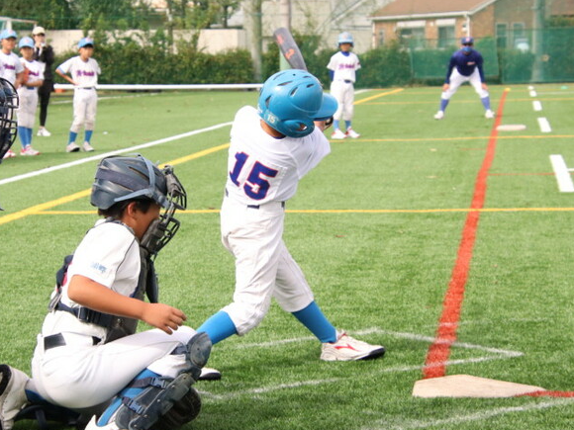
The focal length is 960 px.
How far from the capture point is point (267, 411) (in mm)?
4248

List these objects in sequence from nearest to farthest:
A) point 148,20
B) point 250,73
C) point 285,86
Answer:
1. point 285,86
2. point 250,73
3. point 148,20

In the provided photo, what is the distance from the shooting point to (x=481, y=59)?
2170 centimetres

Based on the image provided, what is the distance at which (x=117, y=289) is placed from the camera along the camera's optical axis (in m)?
3.78

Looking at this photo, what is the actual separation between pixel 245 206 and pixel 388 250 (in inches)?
126

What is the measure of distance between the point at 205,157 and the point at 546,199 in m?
6.02

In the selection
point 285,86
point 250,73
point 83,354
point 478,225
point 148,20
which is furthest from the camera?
point 148,20

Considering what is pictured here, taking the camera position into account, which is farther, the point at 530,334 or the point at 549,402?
the point at 530,334

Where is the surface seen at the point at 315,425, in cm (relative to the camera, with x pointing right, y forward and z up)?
(12, 406, -89)

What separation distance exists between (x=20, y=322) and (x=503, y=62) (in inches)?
1462

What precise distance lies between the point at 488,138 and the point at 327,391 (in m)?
12.8

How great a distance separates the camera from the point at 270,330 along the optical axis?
5653mm

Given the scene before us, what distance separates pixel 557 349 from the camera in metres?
5.18

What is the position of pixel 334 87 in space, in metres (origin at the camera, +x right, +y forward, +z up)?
(0.89, 18.29, 2.44)

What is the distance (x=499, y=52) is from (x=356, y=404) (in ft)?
125

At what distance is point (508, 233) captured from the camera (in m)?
8.43

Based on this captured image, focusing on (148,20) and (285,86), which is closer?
(285,86)

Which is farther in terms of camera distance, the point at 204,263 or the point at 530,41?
the point at 530,41

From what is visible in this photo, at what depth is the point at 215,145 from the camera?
16376 millimetres

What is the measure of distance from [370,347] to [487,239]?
3.37m

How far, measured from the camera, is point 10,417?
3.88m

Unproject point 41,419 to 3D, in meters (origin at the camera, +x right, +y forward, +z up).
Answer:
(-1.02, 3.93, -0.85)

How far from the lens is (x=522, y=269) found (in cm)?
710
